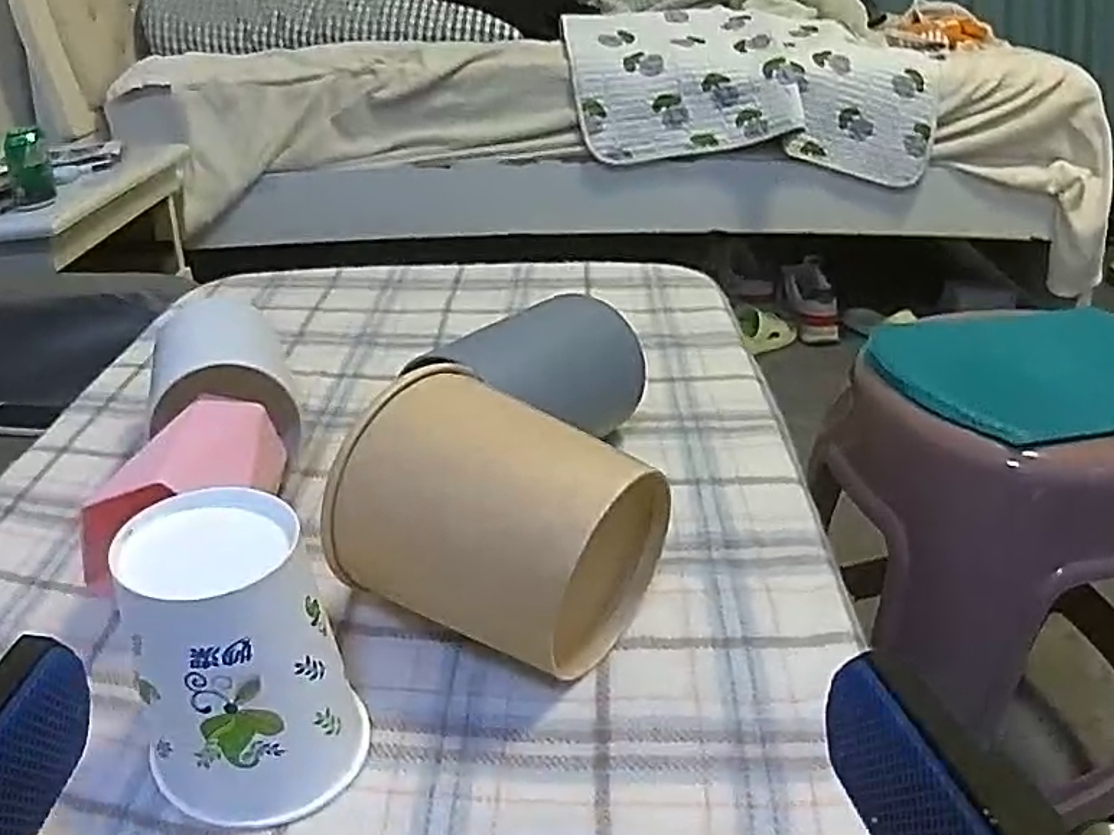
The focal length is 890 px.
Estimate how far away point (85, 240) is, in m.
1.21
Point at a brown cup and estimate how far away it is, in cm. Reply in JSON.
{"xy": [474, 512], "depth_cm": 26.6}
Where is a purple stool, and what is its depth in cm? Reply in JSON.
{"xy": [1003, 531], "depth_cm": 47.7}
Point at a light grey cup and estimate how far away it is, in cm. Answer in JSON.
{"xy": [570, 355], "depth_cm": 38.3}
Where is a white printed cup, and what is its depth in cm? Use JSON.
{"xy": [257, 720], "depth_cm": 22.3}
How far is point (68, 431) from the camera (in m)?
0.47
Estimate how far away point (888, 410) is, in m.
0.55
